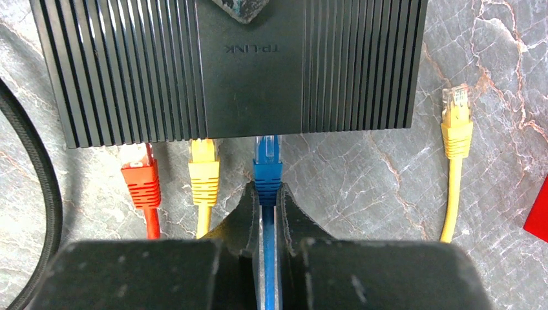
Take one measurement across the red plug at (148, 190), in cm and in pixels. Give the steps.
True size ≈ 1.3 cm
Edges: (130, 193), (159, 189)
Size in pixels = √((159 − 130)² + (193 − 189)²) = 29 px
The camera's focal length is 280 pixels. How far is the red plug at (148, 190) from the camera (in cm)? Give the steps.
Distance = focal length × true size / size in pixels = 280 × 1.3 / 29 = 12.6 cm
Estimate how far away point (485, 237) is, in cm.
20.5
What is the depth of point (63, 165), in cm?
13.1
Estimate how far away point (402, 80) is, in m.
0.118
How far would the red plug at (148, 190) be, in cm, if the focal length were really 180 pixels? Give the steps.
Distance = focal length × true size / size in pixels = 180 × 1.3 / 29 = 8.1 cm
